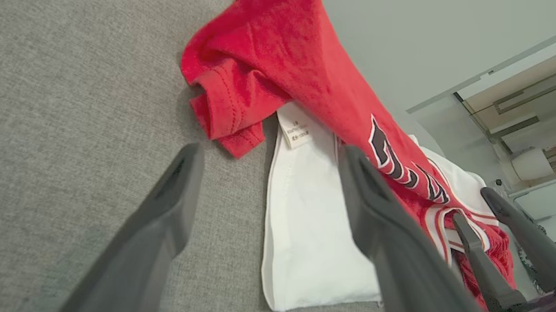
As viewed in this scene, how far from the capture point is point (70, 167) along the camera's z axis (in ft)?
0.425

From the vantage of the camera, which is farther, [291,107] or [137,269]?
[291,107]

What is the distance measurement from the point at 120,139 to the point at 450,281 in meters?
0.136

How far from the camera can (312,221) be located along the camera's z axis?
0.223m

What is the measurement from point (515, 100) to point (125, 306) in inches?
183.55

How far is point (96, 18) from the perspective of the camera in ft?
0.524

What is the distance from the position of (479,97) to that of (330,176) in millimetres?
4269

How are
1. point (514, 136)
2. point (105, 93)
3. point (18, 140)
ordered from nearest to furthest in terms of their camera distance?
point (18, 140)
point (105, 93)
point (514, 136)

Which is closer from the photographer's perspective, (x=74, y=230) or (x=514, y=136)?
(x=74, y=230)

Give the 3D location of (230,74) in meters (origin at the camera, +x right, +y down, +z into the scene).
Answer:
(-0.025, -0.044, 0.177)

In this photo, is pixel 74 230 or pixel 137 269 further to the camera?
pixel 74 230

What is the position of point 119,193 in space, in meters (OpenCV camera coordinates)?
(-0.068, 0.016, 0.141)

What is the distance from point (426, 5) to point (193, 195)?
2.582 feet

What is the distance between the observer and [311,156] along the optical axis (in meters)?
0.231

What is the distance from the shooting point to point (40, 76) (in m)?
0.131

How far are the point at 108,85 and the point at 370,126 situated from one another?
17.0 centimetres

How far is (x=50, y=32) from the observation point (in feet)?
0.458

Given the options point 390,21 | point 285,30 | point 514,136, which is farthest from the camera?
point 514,136

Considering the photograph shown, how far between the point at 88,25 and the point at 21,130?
6.4cm

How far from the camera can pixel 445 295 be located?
0.211ft

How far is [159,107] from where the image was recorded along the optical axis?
0.554ft

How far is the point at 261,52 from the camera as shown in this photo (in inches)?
7.29

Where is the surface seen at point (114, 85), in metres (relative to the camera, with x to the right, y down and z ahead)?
(-0.078, -0.033, 0.154)
